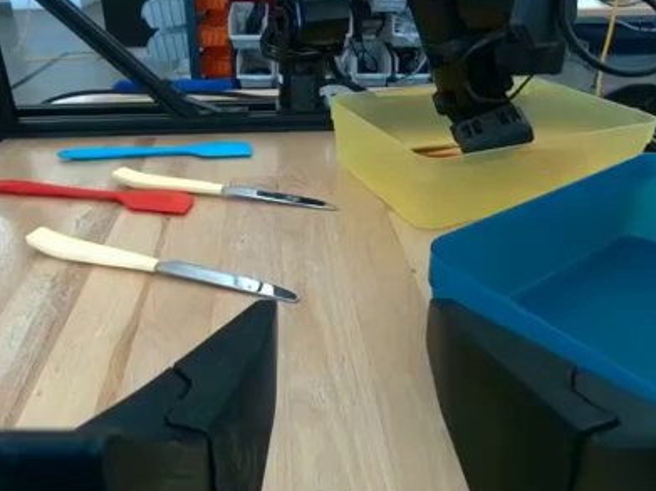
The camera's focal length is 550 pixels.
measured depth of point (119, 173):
51.3 centimeters
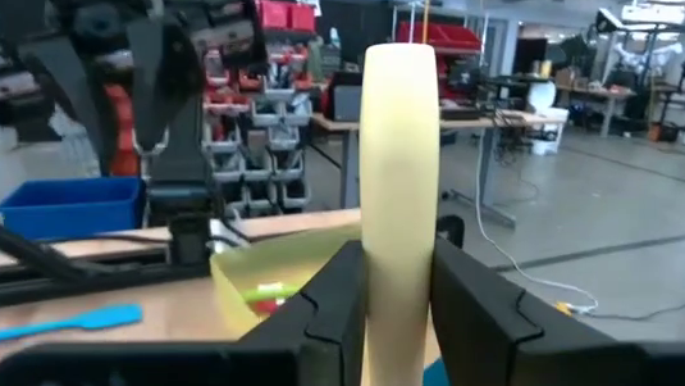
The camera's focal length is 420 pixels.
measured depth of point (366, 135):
10.2 centimeters
